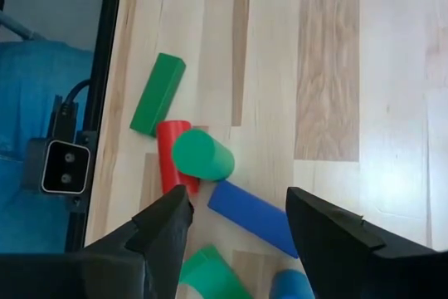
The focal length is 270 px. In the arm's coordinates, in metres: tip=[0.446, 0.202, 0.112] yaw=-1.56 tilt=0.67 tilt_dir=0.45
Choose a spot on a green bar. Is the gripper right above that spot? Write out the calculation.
Green bar: pixel (158, 94)
Going straight down, the gripper lands at: (269, 205)
Gap right in the image ≈ -0.092 m
Gap up in the image ≈ 0.097 m
Image right, in the arm's axes = (cos(yaw), sin(yaw)) = (cos(-1.56), sin(-1.56)) = (0.011, -1.000)
Image up, in the arm's axes = (-sin(yaw), cos(yaw)) = (1.000, 0.011)
Move = gap right · image right + gap up · image up = -0.092 · (0.011, -1.000) + 0.097 · (1.000, 0.011) = (0.096, 0.093) m
Target = tip + move = (0.446, 0.202) + (0.096, 0.093) = (0.542, 0.295) m
Length of the move = √(0.096² + 0.093²) = 0.134 m
Lined up (within 0.02 m)? 0.134 ≥ 0.02, so no
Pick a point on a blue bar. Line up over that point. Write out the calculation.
Blue bar: pixel (255, 218)
Going straight down, the gripper lands at: (269, 205)
Gap right in the image ≈ -0.011 m
Gap up in the image ≈ -0.008 m
Image right, in the arm's axes = (cos(yaw), sin(yaw)) = (cos(-1.56), sin(-1.56)) = (0.011, -1.000)
Image up, in the arm's axes = (-sin(yaw), cos(yaw)) = (1.000, 0.011)
Move = gap right · image right + gap up · image up = -0.011 · (0.011, -1.000) + (-0.008) · (1.000, 0.011) = (-0.008, 0.011) m
Target = tip + move = (0.446, 0.202) + (-0.008, 0.011) = (0.438, 0.213) m
Length of the move = √((-0.008)² + 0.011²) = 0.014 m
Already lined up (within 0.02 m)? 0.014 < 0.02, so yes
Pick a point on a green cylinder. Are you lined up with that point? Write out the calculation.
Green cylinder: pixel (202, 155)
Going straight down, the gripper lands at: (269, 205)
Gap right in the image ≈ -0.034 m
Gap up in the image ≈ 0.029 m
Image right, in the arm's axes = (cos(yaw), sin(yaw)) = (cos(-1.56), sin(-1.56)) = (0.011, -1.000)
Image up, in the arm's axes = (-sin(yaw), cos(yaw)) = (1.000, 0.011)
Move = gap right · image right + gap up · image up = -0.034 · (0.011, -1.000) + 0.029 · (1.000, 0.011) = (0.029, 0.034) m
Target = tip + move = (0.446, 0.202) + (0.029, 0.034) = (0.475, 0.236) m
Length of the move = √(0.029² + 0.034²) = 0.045 m
Lined up (within 0.02 m)? 0.045 ≥ 0.02, so no
